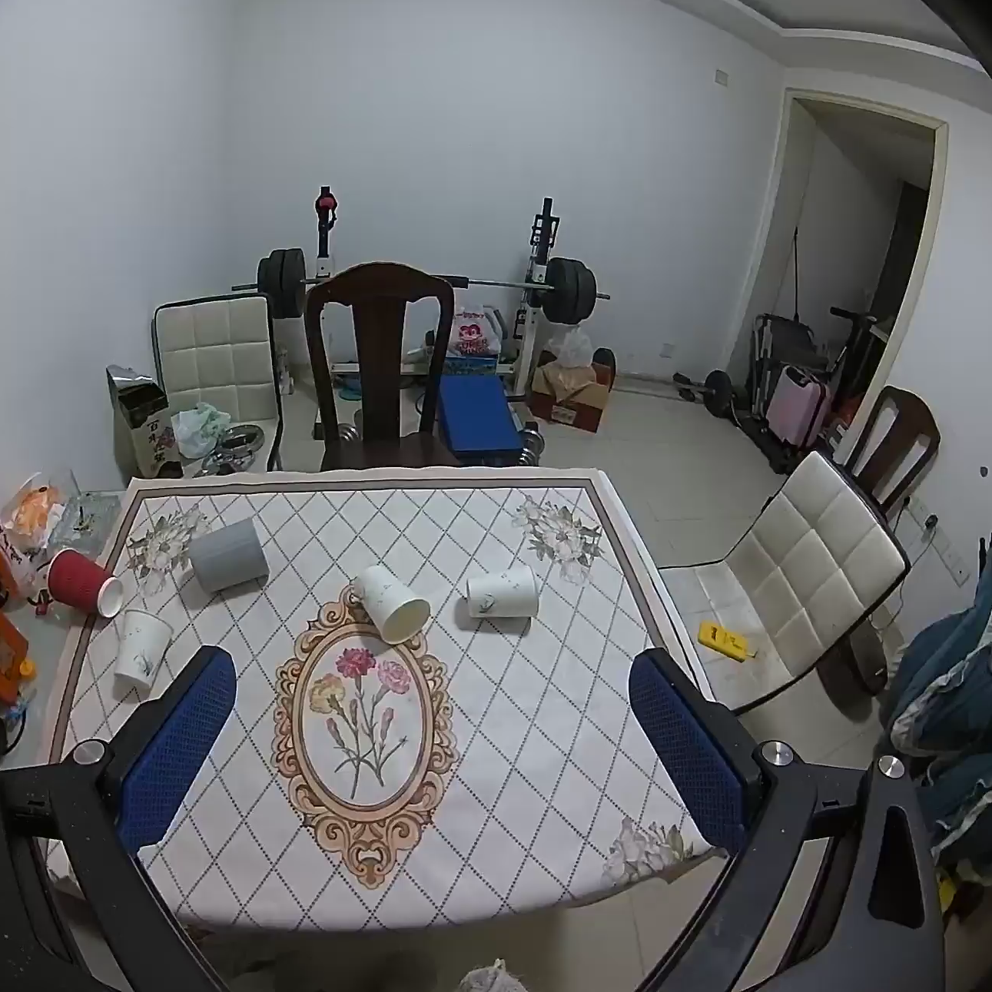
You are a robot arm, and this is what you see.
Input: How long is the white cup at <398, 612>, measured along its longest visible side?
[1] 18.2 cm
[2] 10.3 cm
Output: [2] 10.3 cm
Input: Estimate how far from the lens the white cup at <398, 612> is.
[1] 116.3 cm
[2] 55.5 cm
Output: [2] 55.5 cm
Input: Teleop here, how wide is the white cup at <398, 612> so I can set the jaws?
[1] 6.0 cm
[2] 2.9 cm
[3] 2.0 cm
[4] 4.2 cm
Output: [1] 6.0 cm
